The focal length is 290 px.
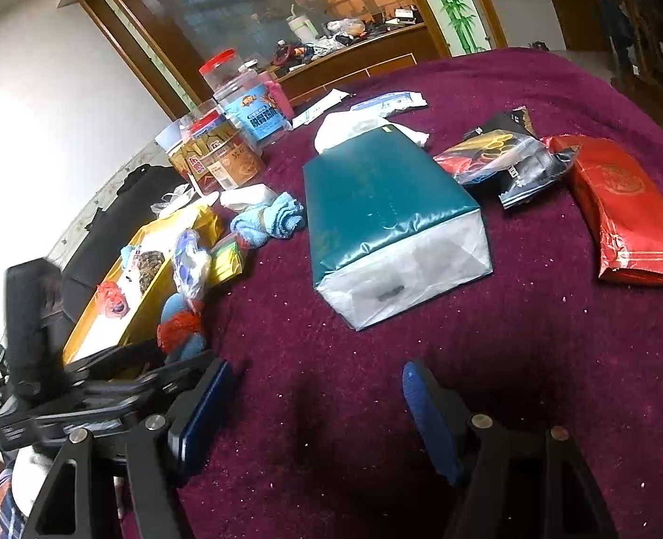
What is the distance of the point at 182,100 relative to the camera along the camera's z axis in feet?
4.622

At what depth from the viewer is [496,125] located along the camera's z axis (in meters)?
0.182

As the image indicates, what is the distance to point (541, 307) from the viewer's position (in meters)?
0.119

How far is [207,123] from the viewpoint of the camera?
0.377 metres

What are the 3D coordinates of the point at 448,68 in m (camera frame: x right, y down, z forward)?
(0.236, -0.400, 0.439)

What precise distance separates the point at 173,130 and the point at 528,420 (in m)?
0.666

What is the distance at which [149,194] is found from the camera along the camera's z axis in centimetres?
129.1

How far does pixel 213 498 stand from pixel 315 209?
190 millimetres

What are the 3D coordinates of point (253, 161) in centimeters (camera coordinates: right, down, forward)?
(-12.3, -17.5, 43.3)

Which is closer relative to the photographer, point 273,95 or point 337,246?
point 337,246

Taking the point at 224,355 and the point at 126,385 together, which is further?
the point at 224,355

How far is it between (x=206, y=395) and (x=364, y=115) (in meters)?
0.228

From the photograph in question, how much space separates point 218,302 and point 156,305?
85 millimetres

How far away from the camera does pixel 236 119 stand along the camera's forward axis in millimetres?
486

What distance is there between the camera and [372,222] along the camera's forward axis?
0.137 meters

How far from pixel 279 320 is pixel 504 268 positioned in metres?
0.152

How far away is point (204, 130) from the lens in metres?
0.378

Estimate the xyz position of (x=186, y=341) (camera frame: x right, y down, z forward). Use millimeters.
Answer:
(-117, 58, 210)

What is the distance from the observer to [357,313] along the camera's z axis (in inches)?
5.96

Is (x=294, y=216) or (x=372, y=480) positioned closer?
(x=372, y=480)

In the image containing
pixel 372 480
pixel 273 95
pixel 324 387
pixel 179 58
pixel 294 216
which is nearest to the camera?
pixel 372 480

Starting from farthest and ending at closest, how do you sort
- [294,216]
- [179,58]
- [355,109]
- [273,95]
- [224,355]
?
[179,58] > [273,95] > [355,109] > [294,216] > [224,355]

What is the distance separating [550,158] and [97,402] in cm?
28.7
